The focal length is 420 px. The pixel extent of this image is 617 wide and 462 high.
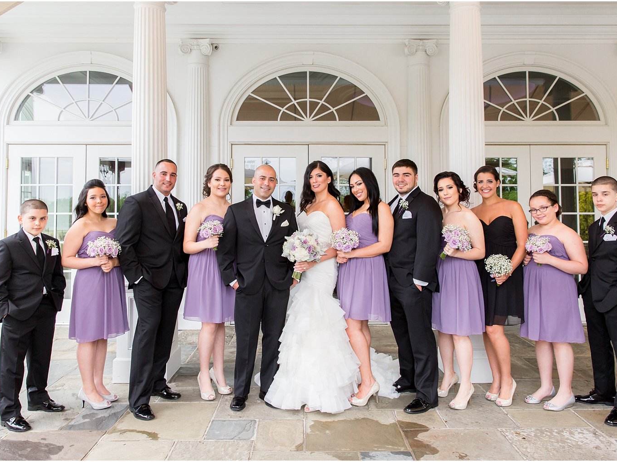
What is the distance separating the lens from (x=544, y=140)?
6704 mm

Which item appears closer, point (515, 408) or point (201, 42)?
point (515, 408)

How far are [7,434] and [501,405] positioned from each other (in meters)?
3.77

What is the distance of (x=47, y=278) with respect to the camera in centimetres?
330

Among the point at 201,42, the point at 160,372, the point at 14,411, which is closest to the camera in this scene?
the point at 14,411

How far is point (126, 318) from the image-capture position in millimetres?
3630

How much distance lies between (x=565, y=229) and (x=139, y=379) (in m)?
3.63

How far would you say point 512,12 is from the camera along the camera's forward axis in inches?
252

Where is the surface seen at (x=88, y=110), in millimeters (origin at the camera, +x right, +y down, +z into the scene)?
(-3490, -1919, 6775)

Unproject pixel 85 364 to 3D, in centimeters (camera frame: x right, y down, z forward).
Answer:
(-180, 108, 345)

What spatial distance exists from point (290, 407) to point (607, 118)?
6.73 metres

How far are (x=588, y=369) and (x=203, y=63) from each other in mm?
6499

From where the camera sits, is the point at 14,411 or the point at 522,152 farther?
the point at 522,152

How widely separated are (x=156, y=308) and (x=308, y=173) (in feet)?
5.52

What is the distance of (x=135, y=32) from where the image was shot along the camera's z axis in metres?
4.42

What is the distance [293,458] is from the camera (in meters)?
2.69

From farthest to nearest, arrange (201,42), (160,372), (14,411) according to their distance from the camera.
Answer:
1. (201,42)
2. (160,372)
3. (14,411)

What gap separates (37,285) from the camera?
10.5ft

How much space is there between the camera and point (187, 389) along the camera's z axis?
3.95 metres

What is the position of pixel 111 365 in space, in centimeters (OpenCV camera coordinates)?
(-221, 151, 480)

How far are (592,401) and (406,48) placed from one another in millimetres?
5315

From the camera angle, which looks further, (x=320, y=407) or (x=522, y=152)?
(x=522, y=152)

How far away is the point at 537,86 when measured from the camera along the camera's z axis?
679 cm
